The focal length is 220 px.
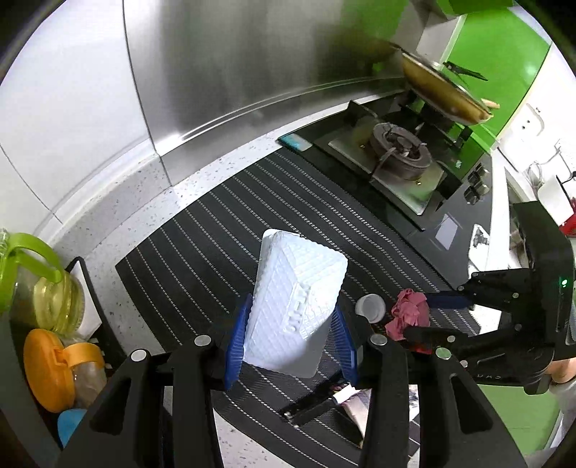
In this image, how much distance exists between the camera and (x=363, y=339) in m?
0.08

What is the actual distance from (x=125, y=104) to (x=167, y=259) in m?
0.18

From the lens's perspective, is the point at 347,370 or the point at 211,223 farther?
the point at 211,223

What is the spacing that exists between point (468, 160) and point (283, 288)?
65.6 centimetres

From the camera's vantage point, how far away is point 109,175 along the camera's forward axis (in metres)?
0.19

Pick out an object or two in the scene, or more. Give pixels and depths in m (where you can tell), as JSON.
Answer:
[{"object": "gas stove", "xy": [399, 151]}, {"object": "white foam tray", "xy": [295, 302], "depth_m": 0.097}, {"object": "striped black mat", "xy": [223, 224], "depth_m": 0.254}, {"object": "steel backsplash", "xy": [234, 64], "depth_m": 0.205}, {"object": "oil bottle", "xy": [46, 288]}, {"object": "pan", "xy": [442, 89], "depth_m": 0.336}]

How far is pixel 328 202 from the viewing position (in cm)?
28.8

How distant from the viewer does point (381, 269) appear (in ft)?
0.83

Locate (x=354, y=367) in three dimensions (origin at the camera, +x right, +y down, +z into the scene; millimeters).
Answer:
(22, 43, 66)

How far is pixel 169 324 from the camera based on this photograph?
0.633ft

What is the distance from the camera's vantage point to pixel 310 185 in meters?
0.30

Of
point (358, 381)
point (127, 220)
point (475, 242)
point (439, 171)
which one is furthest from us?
point (439, 171)

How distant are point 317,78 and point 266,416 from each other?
51.1cm

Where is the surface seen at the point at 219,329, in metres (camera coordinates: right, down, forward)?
(-0.030, 0.036, 0.084)

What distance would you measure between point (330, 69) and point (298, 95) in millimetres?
107

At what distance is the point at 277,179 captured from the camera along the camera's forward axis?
296mm

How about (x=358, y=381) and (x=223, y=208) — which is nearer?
(x=358, y=381)

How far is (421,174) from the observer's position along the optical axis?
314 mm
